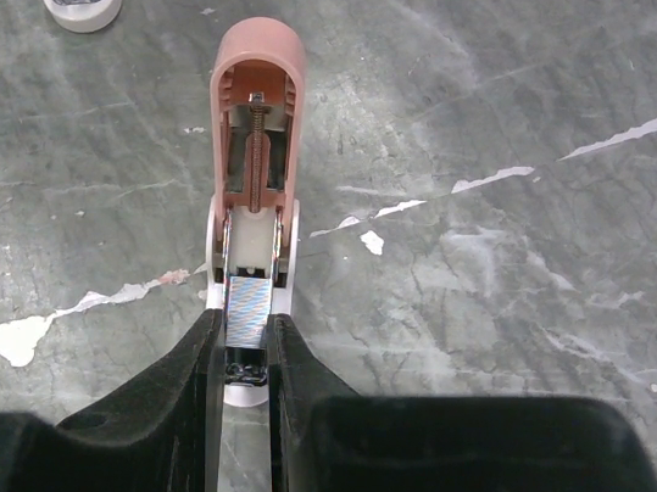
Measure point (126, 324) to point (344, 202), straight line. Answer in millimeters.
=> 85 millimeters
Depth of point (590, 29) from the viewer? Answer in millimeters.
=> 210 millimeters
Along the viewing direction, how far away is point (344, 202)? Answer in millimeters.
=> 186 millimeters
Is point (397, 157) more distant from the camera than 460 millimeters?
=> No
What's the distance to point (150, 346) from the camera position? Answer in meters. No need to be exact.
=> 0.17 meters
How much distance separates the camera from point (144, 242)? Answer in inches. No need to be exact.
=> 7 inches
